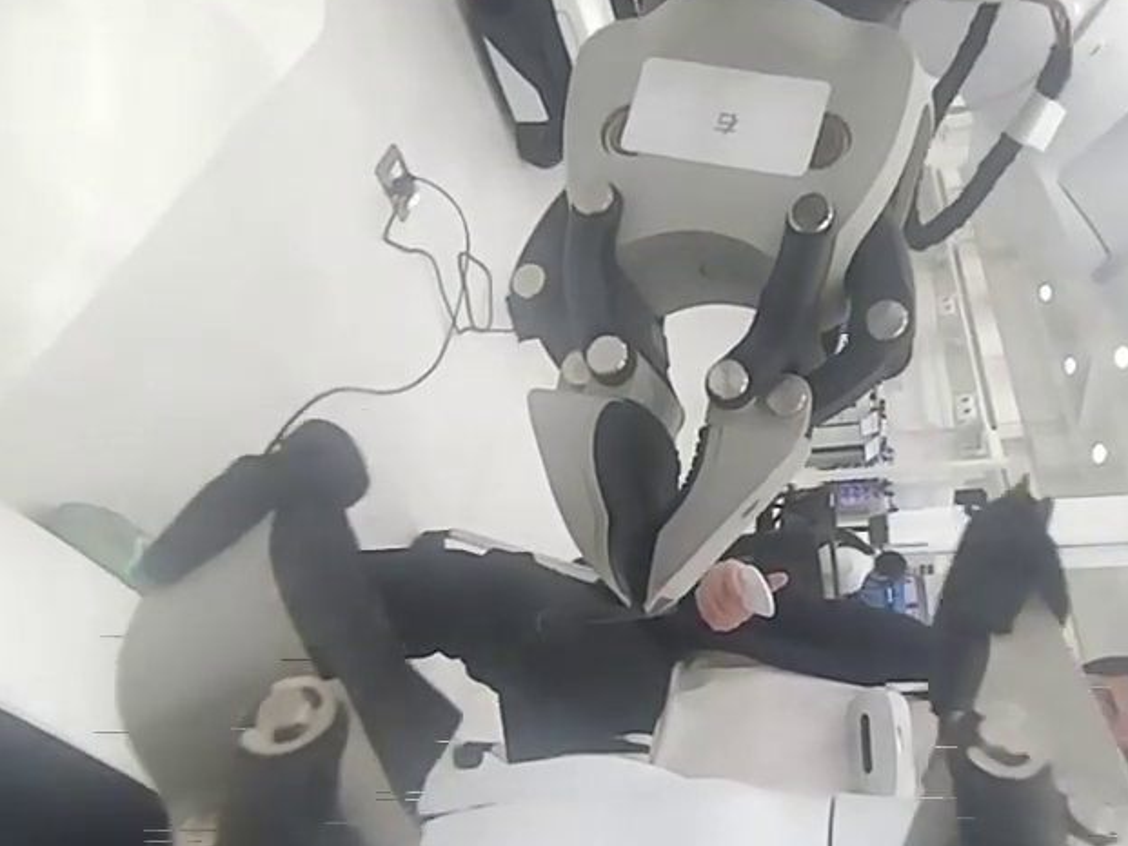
The estimated depth of the white sticker @ (720, 117) from the camera is 6.3 inches.
In reality, the white sticker @ (720, 117) is 0.8 inches wide.
The estimated length of the white sticker @ (720, 117) is 1.5 inches.
